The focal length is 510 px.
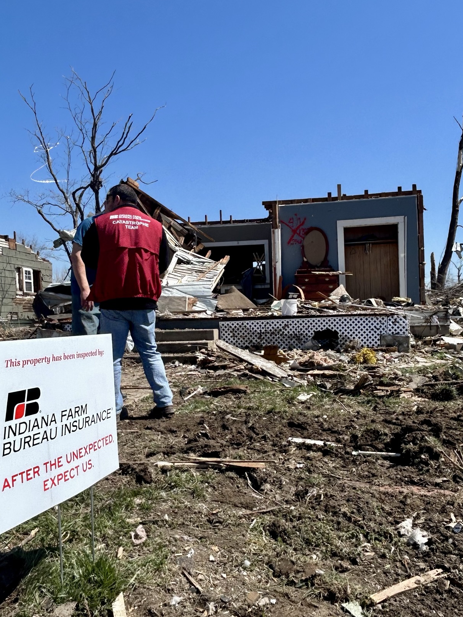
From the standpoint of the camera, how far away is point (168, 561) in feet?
8.43

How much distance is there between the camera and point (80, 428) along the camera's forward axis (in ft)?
8.22

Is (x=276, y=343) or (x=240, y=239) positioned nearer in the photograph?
(x=276, y=343)

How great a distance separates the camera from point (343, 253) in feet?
57.2

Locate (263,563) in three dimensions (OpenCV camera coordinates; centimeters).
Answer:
(16, 130, 259)

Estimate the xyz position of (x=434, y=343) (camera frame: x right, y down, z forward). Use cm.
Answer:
(466, 79, 1179)

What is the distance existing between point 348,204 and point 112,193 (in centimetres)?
1353

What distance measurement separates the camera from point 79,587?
89.1 inches

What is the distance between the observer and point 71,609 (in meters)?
2.15

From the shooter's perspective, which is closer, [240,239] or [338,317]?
[338,317]

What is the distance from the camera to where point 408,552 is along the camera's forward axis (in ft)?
8.91

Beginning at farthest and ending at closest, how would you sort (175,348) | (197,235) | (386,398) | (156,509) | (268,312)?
(197,235), (268,312), (175,348), (386,398), (156,509)

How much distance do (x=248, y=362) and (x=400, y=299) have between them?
8270 mm

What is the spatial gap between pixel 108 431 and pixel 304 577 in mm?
1245

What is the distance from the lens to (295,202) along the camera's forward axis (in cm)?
1746

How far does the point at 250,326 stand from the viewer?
11.5 metres

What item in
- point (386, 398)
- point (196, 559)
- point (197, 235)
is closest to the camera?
point (196, 559)

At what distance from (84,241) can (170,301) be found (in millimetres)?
7326

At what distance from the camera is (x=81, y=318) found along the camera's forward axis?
5.54 metres

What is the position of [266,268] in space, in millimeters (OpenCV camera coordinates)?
(1338, -1562, 19933)

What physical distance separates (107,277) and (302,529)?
2870 mm

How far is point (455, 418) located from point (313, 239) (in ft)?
41.8

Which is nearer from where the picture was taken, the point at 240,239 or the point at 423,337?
the point at 423,337
